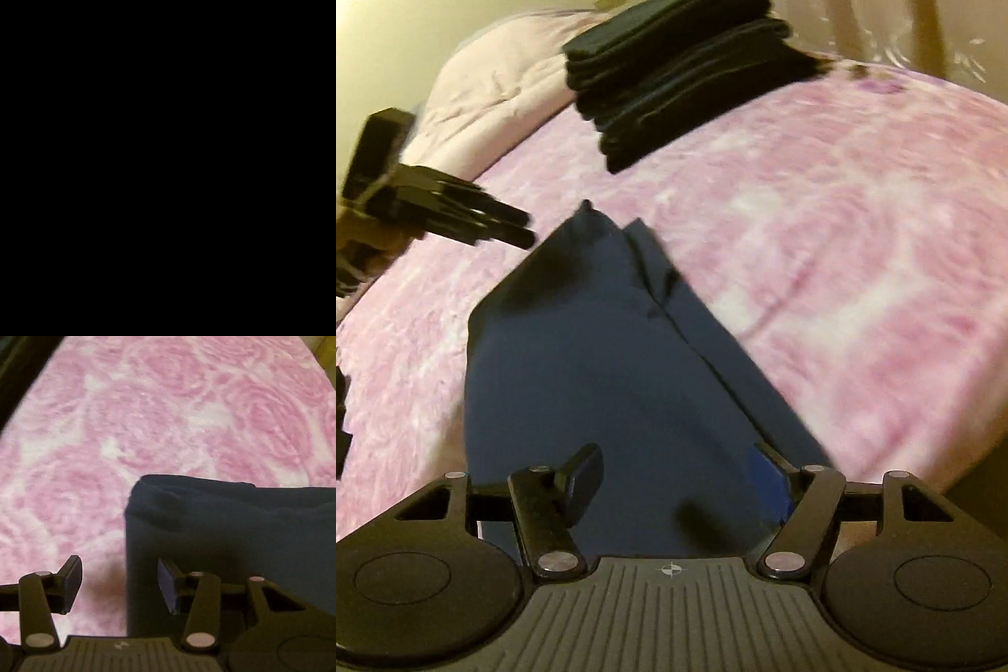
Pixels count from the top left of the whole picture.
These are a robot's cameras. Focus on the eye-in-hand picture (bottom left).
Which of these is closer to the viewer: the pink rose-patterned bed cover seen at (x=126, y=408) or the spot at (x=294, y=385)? The pink rose-patterned bed cover seen at (x=126, y=408).
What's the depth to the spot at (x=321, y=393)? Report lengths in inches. Roughly 13.4 inches.
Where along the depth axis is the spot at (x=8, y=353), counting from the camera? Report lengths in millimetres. Roughly 228 millimetres.
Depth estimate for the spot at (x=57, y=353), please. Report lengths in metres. Roughly 0.305 metres.
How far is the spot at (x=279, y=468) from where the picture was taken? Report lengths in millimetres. Roughly 280 millimetres.
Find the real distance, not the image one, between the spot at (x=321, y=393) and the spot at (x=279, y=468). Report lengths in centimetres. Roughly 17.6 centimetres.
